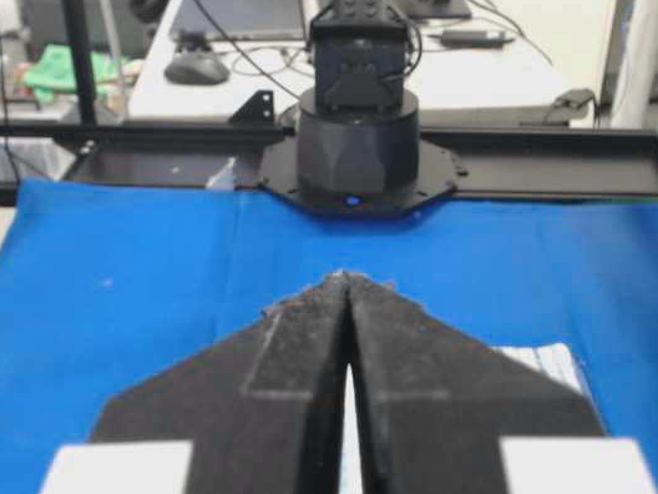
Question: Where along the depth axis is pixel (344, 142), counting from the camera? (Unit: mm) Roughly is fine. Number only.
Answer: 701

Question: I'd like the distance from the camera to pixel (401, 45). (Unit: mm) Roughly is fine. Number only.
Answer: 667

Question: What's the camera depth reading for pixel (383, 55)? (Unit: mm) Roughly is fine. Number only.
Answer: 672

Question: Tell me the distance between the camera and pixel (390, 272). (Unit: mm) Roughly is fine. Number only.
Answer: 657

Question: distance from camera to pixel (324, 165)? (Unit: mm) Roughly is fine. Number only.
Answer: 720

